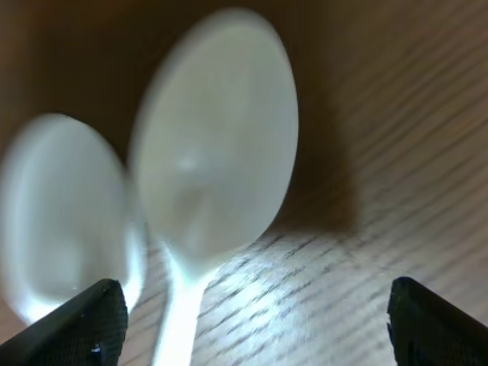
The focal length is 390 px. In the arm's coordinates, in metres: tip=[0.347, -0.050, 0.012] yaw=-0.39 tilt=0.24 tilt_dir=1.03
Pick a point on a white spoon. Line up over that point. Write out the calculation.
White spoon: pixel (218, 123)
Spot straight below the gripper: (246, 266)
Error right in the image ≈ -0.008 m
Error up in the image ≈ 0.043 m
Image right, in the arm's axes = (cos(yaw), sin(yaw)) = (cos(-0.39), sin(-0.39)) = (0.925, -0.380)
Image up, in the arm's axes = (-sin(yaw), cos(yaw)) = (0.380, 0.925)
Move = error right × image right + error up × image up = -0.008 × (0.925, -0.380) + 0.043 × (0.380, 0.925) = (0.009, 0.043) m
New position = tip + move = (0.347, -0.050) + (0.009, 0.043) = (0.356, -0.007) m
Length of the move = √(0.009² + 0.043²) = 0.044 m
Lined up already (within 0.02 m)? 0.044 ≥ 0.02, so no
